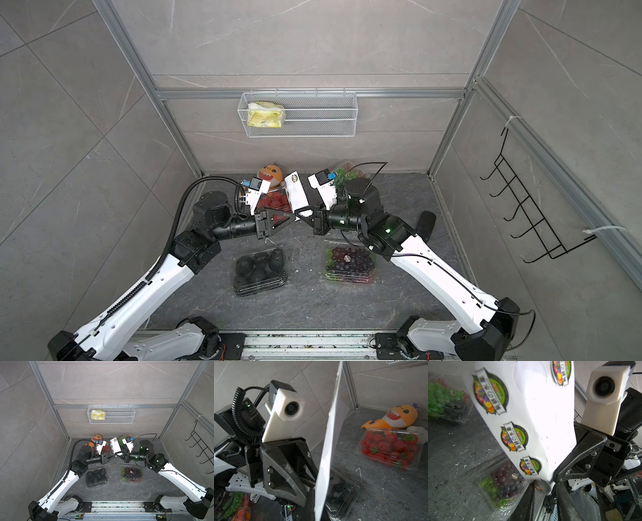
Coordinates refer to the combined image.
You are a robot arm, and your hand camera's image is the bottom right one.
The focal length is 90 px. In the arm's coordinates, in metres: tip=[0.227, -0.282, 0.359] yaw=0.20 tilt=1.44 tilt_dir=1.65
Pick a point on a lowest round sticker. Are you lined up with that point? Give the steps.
Lowest round sticker: pixel (540, 486)
Going straight down, the gripper lands at: (545, 488)
Error right in the image ≈ -0.007 m
Error up in the image ≈ 0.000 m
Image right, in the arm's axes = (cos(yaw), sin(yaw)) = (cos(0.20), sin(0.20)) = (0.980, 0.199)
Image up, in the arm's axes = (-sin(yaw), cos(yaw)) = (-0.199, 0.980)
Move = error right * image right + error up * image up = -0.007 * (0.980, 0.199) + 0.000 * (-0.199, 0.980) = (-0.007, -0.001) m
New position = tip + move = (0.227, -0.282) + (-0.007, -0.001) = (0.220, -0.283) m
Distance to move = sqrt((-0.007)^2 + (-0.001)^2) = 0.007 m
Lined up (within 0.02 m)? 0.007 < 0.02, so yes
